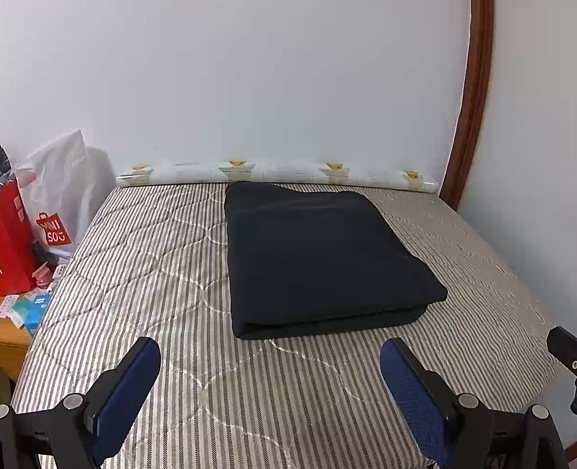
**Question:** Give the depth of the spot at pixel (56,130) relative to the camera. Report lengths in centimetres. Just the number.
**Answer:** 55.3

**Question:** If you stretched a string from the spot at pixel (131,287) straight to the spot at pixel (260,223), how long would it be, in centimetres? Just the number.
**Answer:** 21.7

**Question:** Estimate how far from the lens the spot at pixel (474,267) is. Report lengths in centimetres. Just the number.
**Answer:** 51.2

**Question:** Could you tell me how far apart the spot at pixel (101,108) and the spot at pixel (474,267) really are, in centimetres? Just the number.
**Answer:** 91.7

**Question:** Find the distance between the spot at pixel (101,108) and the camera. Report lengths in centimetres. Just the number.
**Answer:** 56.5

